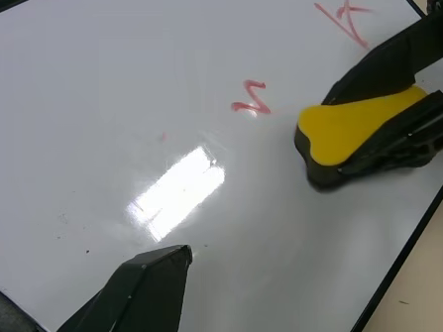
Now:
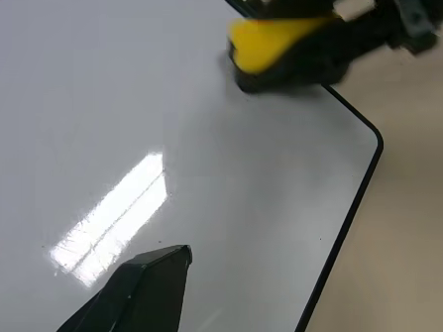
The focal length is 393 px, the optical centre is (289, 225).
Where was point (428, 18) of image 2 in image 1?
moved
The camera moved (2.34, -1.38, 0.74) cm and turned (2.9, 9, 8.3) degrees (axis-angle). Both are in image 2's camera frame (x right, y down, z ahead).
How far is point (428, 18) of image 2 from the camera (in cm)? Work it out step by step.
In image 1: it moved, so can't triangulate
Estimated depth ~ 16.1 cm
